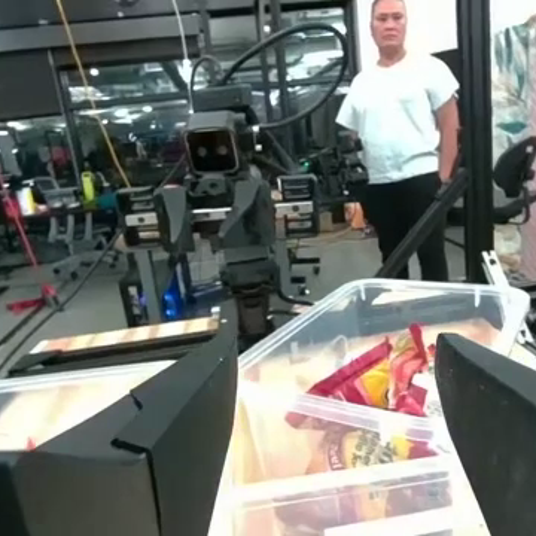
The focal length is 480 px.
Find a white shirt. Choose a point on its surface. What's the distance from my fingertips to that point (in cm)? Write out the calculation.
Where the fingertips would meet: at (335, 356), depth ≈ 11.0 cm
White shirt: at (396, 97), depth ≈ 209.9 cm
Ahead = object depth - fingertip depth = 209.9 - 11.0 = 198.9 cm
Right of the fingertips ≈ 45.5 cm
Down from the fingertips ≈ -78.4 cm
Total distance = √(ahead² + right² + down²) = √(198.9² + 45.5² + (-78.4)²) = 218.6 cm
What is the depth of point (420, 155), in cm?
214.0
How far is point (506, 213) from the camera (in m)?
2.47
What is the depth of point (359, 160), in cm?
227.8
